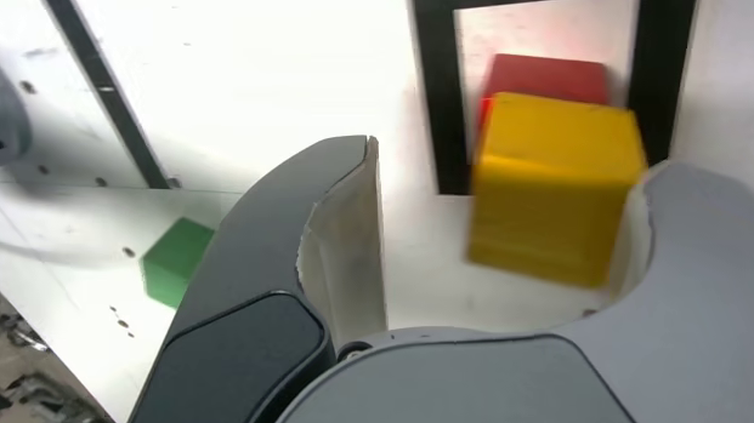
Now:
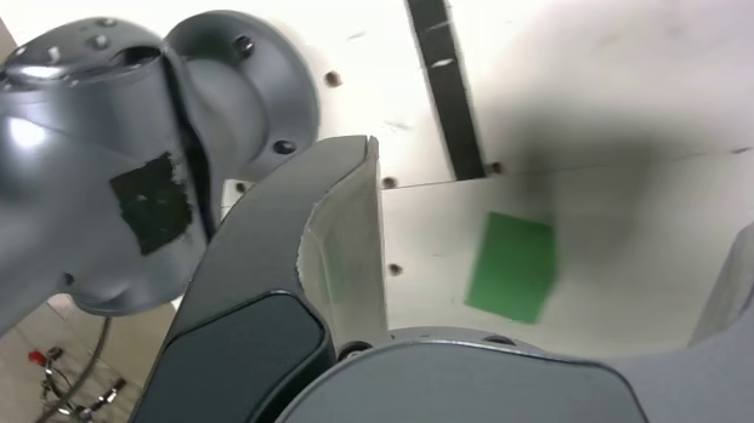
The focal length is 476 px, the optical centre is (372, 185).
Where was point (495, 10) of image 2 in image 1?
[133, 51]
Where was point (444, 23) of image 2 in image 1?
[97, 56]
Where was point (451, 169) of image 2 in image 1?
[142, 178]
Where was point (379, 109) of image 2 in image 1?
[72, 119]
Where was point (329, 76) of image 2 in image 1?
[25, 84]
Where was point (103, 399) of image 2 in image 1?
hidden
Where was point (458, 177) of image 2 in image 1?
[150, 185]
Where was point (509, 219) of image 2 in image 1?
[195, 227]
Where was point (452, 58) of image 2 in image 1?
[112, 87]
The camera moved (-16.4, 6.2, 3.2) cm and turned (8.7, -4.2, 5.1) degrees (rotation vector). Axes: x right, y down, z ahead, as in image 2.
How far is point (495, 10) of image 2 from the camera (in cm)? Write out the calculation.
In image 1: (133, 51)
Lens distortion: small
Corrected for the turn = (133, 51) rotated by (-8.7, 4.2, -5.1) degrees = (174, 148)
Shift in x = 174 − 495 = -321 px
Pixels from centre = 174 − 372 = -198 px
Depth = (focal length × move right − pixels from centre × move ahead) ÷ shift = (476 × (-16.4) − (-198) × 3.2) ÷ (-321) = (-7806.4 − (-633.6)) ÷ (-321) = -7172.8 ÷ (-321) = 22.3 cm
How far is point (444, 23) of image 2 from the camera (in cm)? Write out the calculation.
In image 1: (97, 56)
Lens distortion: small
Corrected for the turn = (97, 56) rotated by (-8.7, 4.2, -5.1) degrees = (141, 156)
Shift in x = 141 − 444 = -303 px
Pixels from centre = 141 − 372 = -231 px
Depth = (focal length × move right − pixels from centre × move ahead) ÷ shift = (476 × (-16.4) − (-231) × 3.2) ÷ (-303) = (-7806.4 − (-739.2)) ÷ (-303) = -7067.2 ÷ (-303) = 23.3 cm
